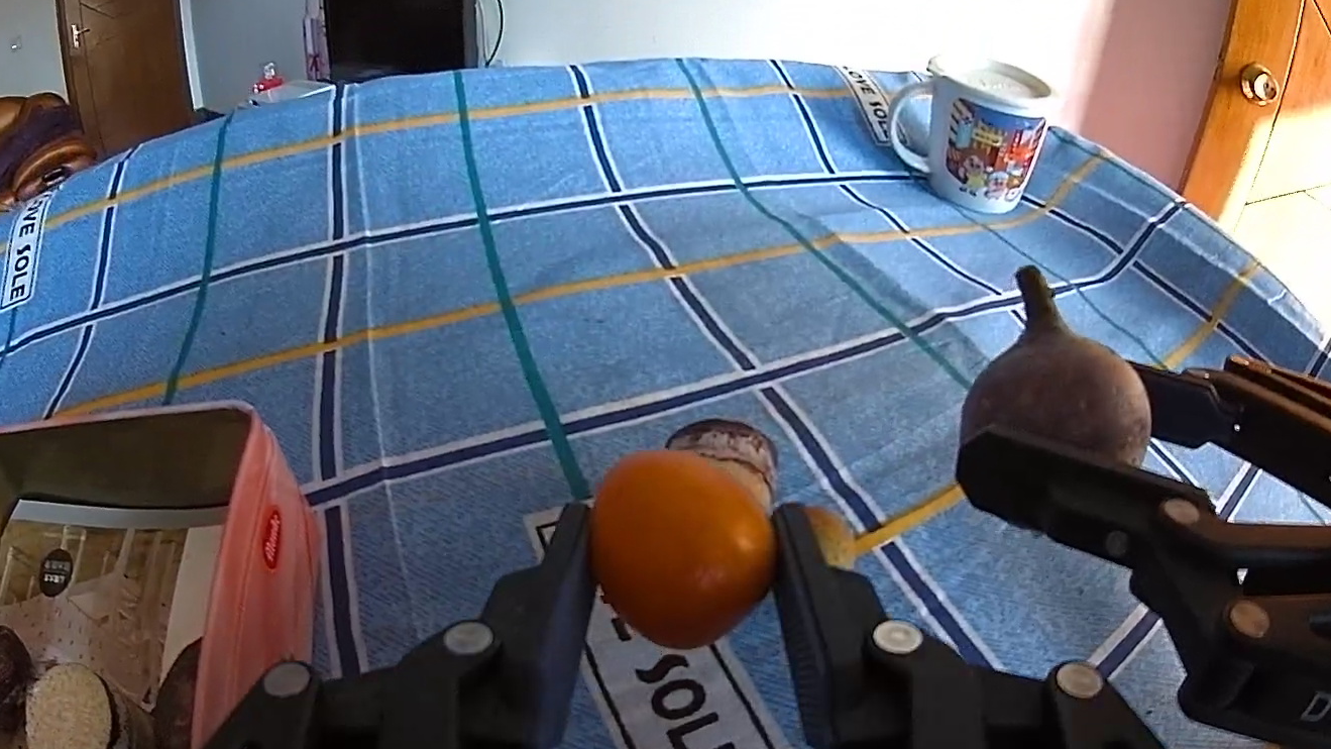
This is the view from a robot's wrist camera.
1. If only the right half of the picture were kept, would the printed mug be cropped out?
no
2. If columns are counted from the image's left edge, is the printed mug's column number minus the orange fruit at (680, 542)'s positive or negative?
positive
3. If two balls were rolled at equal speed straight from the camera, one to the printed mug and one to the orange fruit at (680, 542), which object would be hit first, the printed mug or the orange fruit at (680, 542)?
the orange fruit
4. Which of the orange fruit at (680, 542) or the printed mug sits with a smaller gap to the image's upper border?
the printed mug
